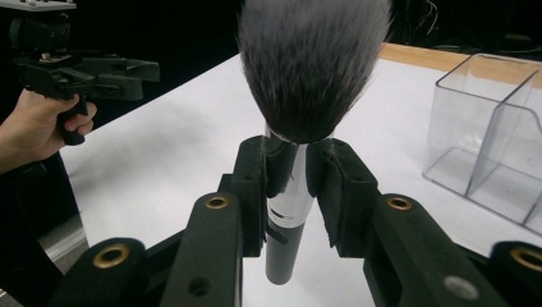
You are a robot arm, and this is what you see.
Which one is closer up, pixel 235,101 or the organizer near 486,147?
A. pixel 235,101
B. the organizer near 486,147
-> B
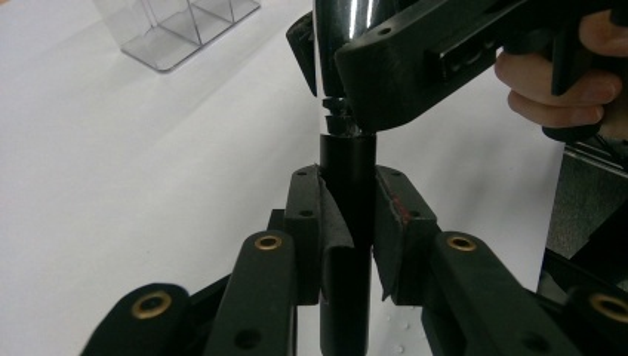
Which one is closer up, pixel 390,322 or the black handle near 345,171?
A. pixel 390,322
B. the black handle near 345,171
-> B
